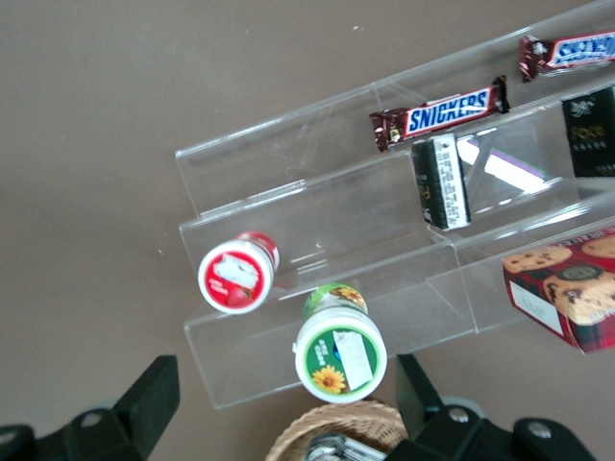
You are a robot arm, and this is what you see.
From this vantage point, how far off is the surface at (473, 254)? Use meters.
roughly 0.296 meters
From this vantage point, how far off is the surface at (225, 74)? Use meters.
roughly 0.423 meters
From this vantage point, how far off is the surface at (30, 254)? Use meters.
roughly 0.454 meters
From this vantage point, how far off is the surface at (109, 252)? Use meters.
roughly 0.452 meters
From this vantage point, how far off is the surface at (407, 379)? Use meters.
roughly 0.117 meters
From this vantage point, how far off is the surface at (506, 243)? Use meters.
roughly 0.293 meters
